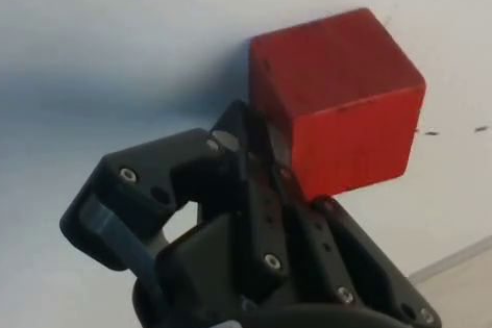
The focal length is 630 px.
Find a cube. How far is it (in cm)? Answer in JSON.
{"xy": [337, 96], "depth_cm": 22.1}
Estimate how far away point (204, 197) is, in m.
0.195
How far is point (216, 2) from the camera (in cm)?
24.2
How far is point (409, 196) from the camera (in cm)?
37.8
